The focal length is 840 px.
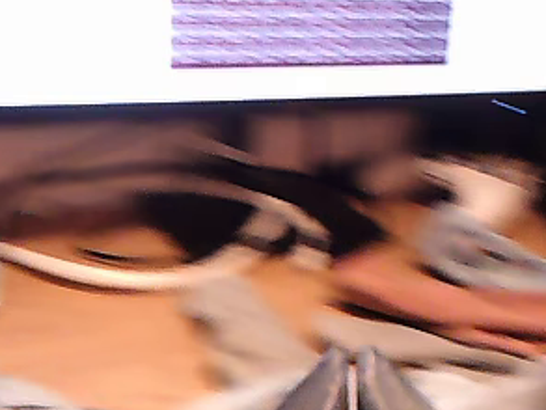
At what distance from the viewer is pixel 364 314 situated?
0.577m

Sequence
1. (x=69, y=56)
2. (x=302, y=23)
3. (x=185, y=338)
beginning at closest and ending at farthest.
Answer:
(x=185, y=338) < (x=69, y=56) < (x=302, y=23)

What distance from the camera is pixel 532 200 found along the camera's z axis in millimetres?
810

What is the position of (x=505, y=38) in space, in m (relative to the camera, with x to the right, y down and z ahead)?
(0.207, -0.148, 0.737)

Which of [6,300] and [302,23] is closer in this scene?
[6,300]

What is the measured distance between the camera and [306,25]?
65.6 cm

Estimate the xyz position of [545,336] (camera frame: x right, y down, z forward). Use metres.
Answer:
(0.167, 0.081, 0.510)

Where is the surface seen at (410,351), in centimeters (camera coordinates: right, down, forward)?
(8.5, 9.0, 51.4)

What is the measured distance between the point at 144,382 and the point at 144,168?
1.012 ft

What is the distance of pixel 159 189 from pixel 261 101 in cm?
15.3

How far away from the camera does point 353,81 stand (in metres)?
0.687

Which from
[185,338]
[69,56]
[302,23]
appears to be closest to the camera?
[185,338]

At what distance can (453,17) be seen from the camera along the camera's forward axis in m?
0.708

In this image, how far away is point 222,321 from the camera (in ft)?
1.665

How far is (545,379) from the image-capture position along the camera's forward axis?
15.02 inches

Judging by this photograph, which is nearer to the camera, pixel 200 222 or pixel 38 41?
pixel 38 41

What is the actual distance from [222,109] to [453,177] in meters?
0.233

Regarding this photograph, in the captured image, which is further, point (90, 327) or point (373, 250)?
point (373, 250)

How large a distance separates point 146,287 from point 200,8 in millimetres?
206

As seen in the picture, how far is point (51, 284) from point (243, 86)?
0.203 meters

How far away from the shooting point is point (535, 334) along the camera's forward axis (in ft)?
1.682

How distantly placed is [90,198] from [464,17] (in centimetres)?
36.0

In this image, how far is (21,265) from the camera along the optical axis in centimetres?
61.8
